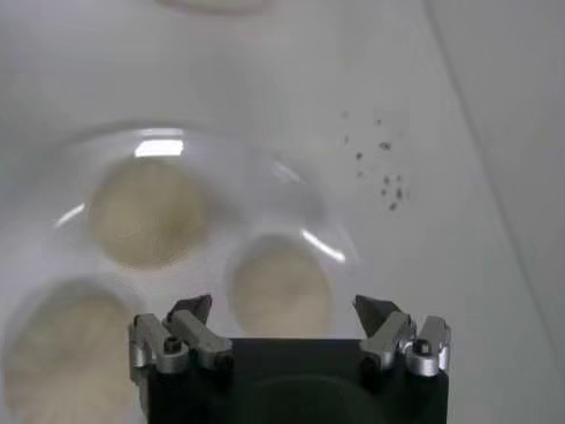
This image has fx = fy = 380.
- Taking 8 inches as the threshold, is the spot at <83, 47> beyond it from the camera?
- Yes
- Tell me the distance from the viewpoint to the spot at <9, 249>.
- Depth: 238 millimeters.
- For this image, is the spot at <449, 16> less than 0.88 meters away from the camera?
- Yes
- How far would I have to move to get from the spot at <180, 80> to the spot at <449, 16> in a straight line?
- They're about 329 millimeters apart.
